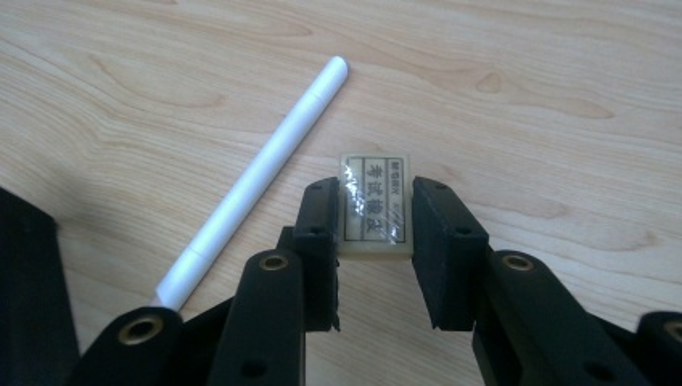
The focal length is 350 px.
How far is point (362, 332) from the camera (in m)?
0.135
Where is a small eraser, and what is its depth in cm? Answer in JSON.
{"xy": [375, 200], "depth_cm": 11.0}
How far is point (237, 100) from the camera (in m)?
0.189
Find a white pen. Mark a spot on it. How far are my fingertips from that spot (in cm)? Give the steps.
Where the fingertips would meet: pixel (368, 213), depth ≈ 11.2 cm
White pen: pixel (180, 280), depth ≈ 13.9 cm
Ahead = object depth - fingertip depth = 13.9 - 11.2 = 2.7 cm
Right of the fingertips ≈ -7.2 cm
Down from the fingertips ≈ 2.9 cm
Total distance = sqrt(ahead^2 + right^2 + down^2) = sqrt(2.7^2 + (-7.2)^2 + 2.9^2) = 8.2 cm
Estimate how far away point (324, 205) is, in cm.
9.0
